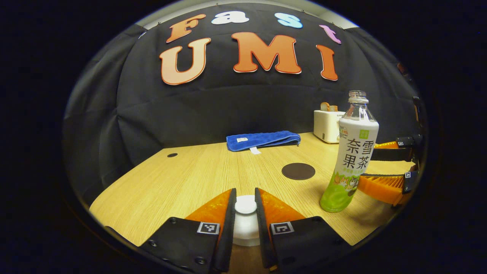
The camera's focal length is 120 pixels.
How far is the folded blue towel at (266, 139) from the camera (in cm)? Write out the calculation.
True size ~ 35.2 cm
Edges: (227, 144), (299, 136)
Size in the image = sqrt((299 - 227)**2 + (144 - 136)**2) = 72 px
Distance = focal length * true size / size in the image = 120 * 35.2 / 72 = 58.7 cm
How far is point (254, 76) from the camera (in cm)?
52.3
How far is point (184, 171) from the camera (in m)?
0.38
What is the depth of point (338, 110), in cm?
55.8
